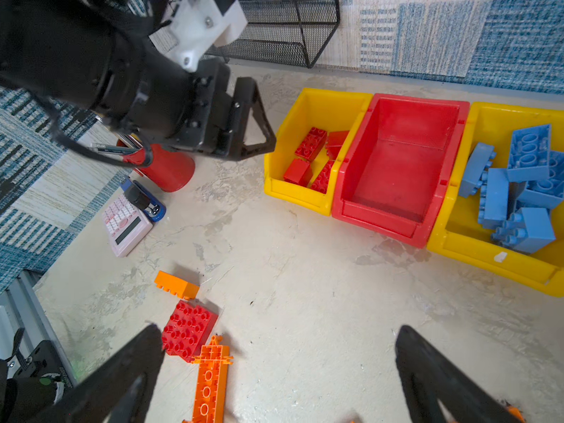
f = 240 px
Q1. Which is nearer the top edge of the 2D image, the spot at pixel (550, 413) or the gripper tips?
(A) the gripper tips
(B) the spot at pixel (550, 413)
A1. A

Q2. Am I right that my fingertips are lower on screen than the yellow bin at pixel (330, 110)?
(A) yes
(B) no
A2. A

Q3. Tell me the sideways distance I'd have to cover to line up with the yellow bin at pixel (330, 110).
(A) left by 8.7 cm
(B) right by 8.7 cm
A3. B

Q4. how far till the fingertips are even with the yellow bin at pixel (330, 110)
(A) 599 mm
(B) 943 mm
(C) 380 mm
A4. C

